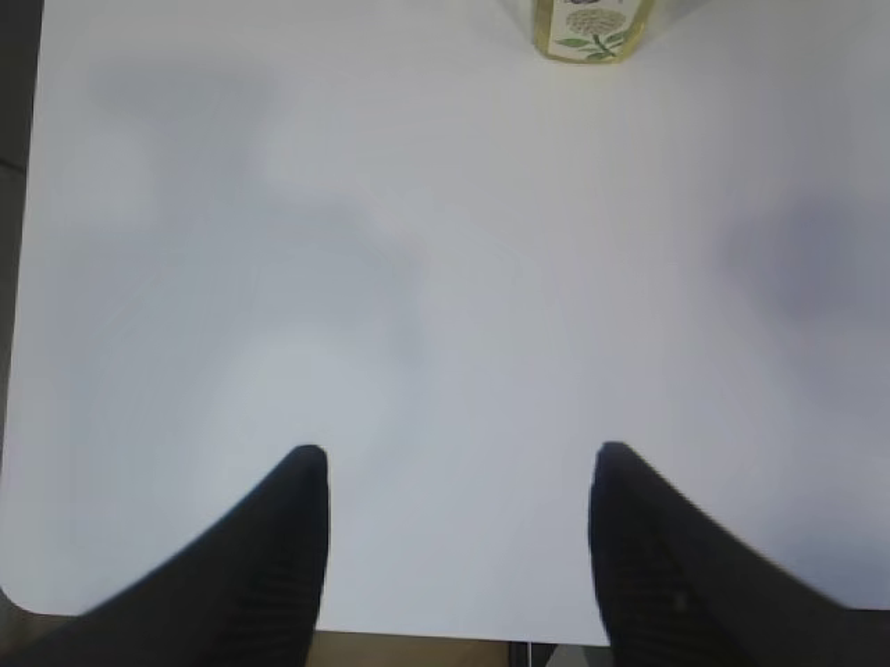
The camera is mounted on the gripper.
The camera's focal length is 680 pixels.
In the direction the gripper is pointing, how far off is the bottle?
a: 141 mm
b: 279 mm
b
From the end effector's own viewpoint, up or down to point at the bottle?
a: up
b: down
a
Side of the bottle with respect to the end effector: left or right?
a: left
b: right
b
